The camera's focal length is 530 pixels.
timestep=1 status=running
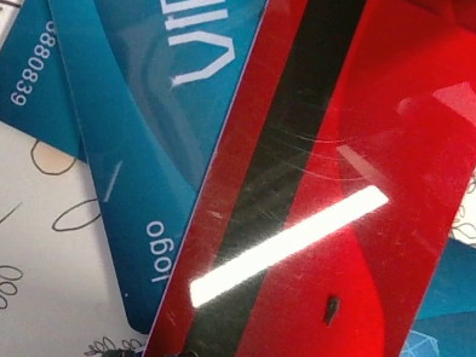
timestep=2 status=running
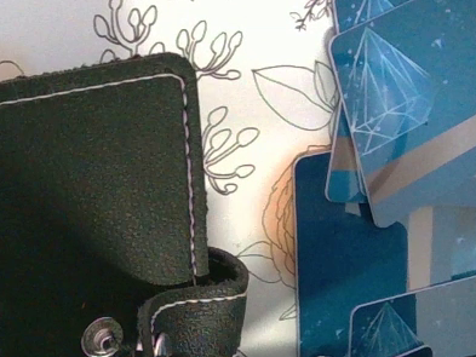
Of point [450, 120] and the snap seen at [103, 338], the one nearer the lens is the snap seen at [103, 338].
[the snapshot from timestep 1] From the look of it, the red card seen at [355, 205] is 109 mm from the camera.
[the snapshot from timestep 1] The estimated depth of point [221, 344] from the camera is 103 mm.
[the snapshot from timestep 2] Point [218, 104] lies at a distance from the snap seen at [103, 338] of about 59 mm.
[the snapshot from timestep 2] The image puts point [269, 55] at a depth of 128 mm.
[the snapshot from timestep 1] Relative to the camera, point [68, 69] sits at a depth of 86 mm.
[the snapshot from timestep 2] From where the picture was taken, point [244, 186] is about 133 mm away.
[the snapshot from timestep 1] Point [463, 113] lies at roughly 116 mm from the camera.
